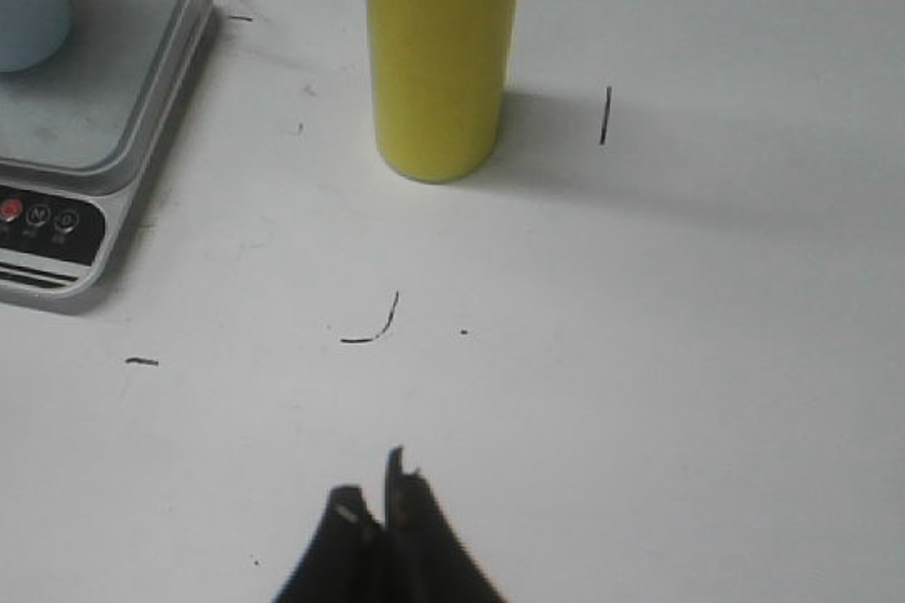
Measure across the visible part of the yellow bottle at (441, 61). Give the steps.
Real size ≈ 5.8 cm
Edge pixels: (372, 61), (505, 61)
Size in the image = 505 - 372 = 133 px
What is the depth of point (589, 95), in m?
0.432
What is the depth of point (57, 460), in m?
0.359
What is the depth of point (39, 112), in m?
0.395
